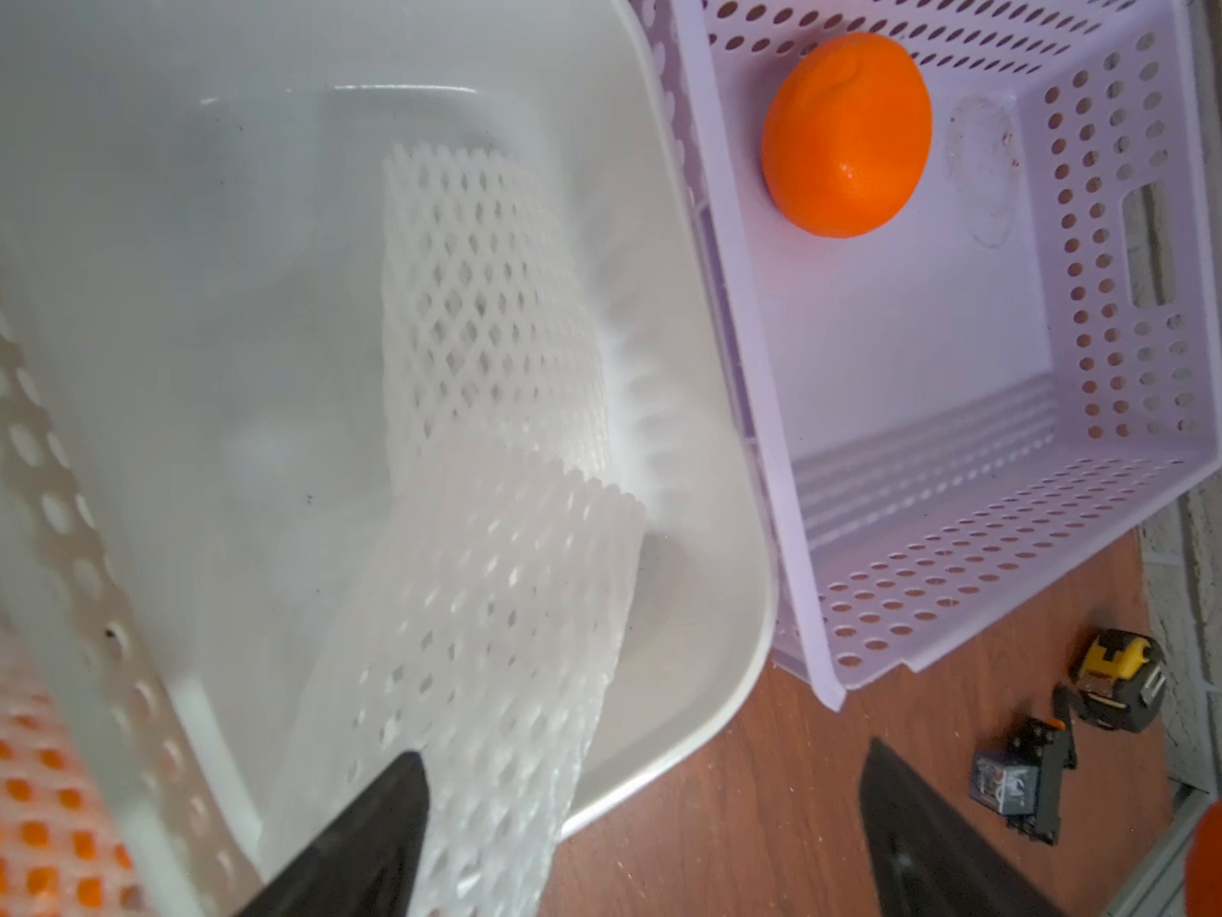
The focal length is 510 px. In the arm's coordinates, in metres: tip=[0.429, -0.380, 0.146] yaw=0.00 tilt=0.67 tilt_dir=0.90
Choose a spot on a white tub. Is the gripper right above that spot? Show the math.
White tub: pixel (165, 277)
Spot straight below the gripper: (512, 620)
Error right in the picture ≈ -0.107 m
Error up in the picture ≈ 0.110 m
Picture right, in the arm's axes = (cos(yaw), sin(yaw)) = (cos(0.00), sin(0.00)) = (1.000, 0.000)
Picture up, in the arm's axes = (-sin(yaw), cos(yaw)) = (0.000, 1.000)
Move = error right · picture right + error up · picture up = -0.107 · (1.000, 0.000) + 0.110 · (0.000, 1.000) = (-0.107, 0.110) m
Goal = tip + move = (0.429, -0.380) + (-0.107, 0.110) = (0.322, -0.270) m
Distance to move = √((-0.107)² + 0.110²) = 0.153 m
Lined up (within 0.02 m)? 0.153 ≥ 0.02, so no
